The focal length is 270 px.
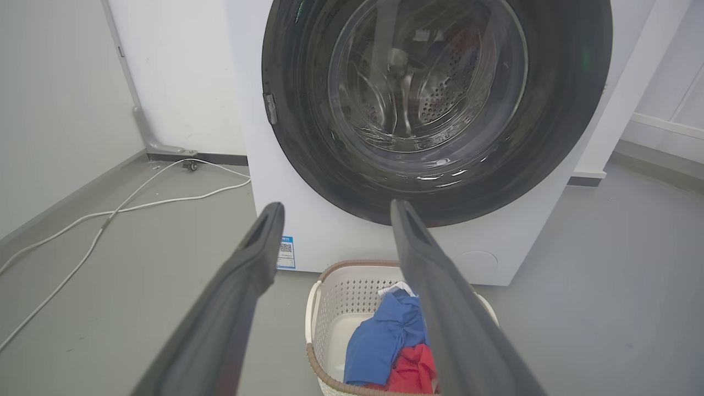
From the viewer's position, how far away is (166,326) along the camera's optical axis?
57.4 cm

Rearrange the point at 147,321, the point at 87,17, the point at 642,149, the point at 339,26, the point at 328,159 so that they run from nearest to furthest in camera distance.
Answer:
the point at 339,26
the point at 328,159
the point at 147,321
the point at 87,17
the point at 642,149

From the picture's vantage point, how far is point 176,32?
0.928 m

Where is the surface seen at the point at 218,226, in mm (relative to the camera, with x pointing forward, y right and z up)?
(868, -423, -120)

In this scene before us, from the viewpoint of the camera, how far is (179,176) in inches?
44.24

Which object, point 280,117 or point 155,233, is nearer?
point 280,117

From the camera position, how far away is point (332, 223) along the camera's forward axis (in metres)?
0.582

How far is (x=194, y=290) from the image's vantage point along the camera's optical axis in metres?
0.652

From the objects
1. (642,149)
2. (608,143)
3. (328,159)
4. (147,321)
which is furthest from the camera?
(642,149)

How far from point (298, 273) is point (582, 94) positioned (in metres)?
0.677

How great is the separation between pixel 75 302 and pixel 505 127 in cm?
100.4

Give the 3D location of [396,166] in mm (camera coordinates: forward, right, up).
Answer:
(518, 90, 44)

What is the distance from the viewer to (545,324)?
609mm

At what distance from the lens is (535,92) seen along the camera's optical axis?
0.396 m

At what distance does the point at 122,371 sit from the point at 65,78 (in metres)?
0.872

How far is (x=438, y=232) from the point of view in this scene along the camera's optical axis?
57.5 centimetres

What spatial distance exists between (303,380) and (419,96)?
0.566 metres

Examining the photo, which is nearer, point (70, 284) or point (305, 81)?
point (305, 81)

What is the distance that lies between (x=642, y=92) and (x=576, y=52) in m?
0.999

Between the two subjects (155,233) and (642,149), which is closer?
(155,233)

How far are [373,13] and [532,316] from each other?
72.9 centimetres

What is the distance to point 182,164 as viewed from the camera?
1.198m

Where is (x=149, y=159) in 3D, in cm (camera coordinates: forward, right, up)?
(120.4, -90.5, 13.5)
